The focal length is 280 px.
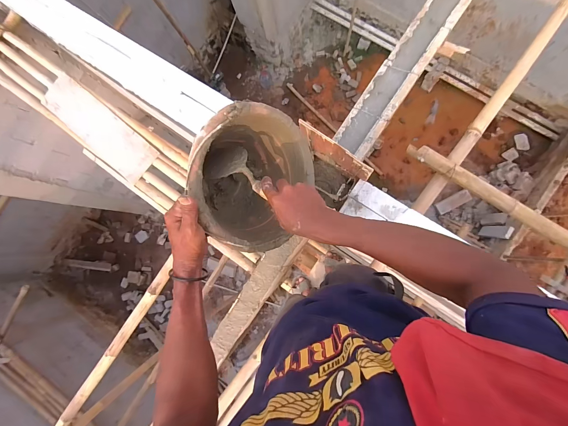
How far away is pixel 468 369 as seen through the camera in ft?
0.679

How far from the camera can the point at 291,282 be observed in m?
1.428

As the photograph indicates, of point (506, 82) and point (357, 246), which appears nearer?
point (357, 246)

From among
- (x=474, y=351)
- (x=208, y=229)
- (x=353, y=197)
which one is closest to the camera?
(x=474, y=351)

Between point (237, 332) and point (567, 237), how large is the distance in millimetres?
1619

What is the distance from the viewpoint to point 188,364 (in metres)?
0.381

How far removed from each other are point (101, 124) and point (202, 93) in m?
0.942

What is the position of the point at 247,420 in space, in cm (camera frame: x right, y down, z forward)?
(-3.5, 20.3, 27.0)

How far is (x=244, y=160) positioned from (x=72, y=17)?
4.591 feet

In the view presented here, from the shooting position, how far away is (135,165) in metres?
1.656

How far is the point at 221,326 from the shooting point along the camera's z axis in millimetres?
1382

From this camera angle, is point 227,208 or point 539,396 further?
point 227,208

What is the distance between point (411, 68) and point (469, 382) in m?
1.542

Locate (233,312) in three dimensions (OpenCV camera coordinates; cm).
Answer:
(-25.7, 50.0, 139.1)

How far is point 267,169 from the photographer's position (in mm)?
634

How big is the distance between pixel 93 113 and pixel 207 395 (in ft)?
6.234

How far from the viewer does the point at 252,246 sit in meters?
0.487

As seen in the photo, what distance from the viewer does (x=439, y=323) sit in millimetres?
277

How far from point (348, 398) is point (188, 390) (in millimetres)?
240

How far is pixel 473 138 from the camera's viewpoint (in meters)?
1.448

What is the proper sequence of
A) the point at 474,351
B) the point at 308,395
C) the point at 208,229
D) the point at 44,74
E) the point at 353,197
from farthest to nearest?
1. the point at 44,74
2. the point at 353,197
3. the point at 208,229
4. the point at 308,395
5. the point at 474,351

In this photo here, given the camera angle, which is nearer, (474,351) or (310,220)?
(474,351)

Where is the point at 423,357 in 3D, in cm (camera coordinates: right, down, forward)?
(11.0, 11.4, 21.7)
